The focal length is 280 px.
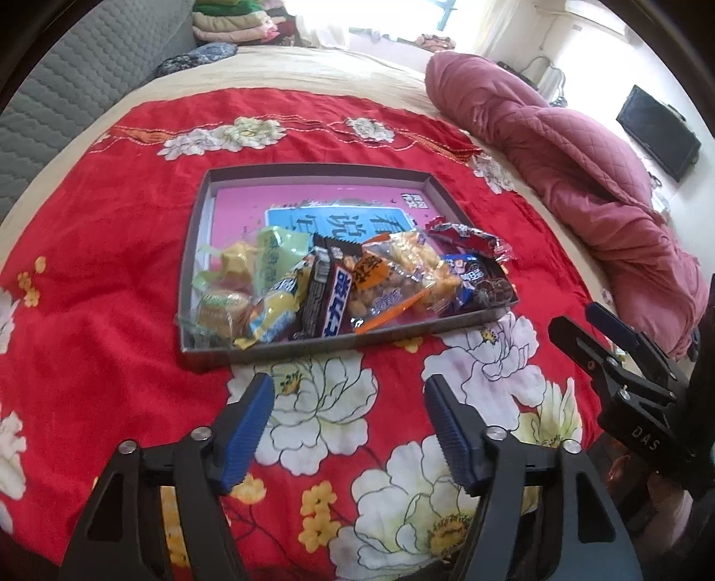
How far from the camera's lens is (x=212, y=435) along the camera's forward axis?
0.071 m

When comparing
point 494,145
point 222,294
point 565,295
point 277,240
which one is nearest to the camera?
point 222,294

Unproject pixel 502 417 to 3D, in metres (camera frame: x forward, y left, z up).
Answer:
(0.205, -0.135, -0.099)

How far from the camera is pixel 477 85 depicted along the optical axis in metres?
0.509

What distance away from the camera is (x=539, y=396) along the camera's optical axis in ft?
0.723

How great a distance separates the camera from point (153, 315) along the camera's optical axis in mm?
186

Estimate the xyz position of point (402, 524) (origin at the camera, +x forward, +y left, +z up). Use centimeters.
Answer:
(14.4, -3.5, -14.9)

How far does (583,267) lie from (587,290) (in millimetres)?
105

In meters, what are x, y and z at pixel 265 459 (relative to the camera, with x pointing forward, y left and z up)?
(0.152, 0.056, -0.099)

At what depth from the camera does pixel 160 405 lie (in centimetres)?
14.2

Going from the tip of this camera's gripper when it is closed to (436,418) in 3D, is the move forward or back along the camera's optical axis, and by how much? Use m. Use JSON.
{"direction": "back", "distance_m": 0.030}

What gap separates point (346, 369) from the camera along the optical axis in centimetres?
20.2

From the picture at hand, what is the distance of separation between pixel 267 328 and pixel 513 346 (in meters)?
0.239

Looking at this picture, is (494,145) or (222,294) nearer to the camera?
(222,294)

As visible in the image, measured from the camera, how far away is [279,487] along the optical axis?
143 mm

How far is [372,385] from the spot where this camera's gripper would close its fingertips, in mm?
77

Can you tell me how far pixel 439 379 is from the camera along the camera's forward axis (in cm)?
10.8

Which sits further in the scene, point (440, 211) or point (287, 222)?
point (440, 211)

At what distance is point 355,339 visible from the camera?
0.194 metres

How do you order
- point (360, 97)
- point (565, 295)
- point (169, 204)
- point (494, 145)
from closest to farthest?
point (169, 204)
point (565, 295)
point (360, 97)
point (494, 145)

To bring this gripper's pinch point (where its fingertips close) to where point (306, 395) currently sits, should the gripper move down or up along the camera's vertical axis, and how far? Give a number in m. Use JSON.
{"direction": "down", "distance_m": 0.028}

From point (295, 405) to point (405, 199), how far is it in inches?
11.56

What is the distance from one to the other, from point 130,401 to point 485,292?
0.967ft

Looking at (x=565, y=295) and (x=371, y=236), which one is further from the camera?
(x=565, y=295)

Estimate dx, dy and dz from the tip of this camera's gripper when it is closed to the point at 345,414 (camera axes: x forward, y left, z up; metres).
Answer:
(0.057, 0.005, -0.043)

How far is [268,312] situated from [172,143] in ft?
1.243

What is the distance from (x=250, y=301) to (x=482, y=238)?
23.6 cm
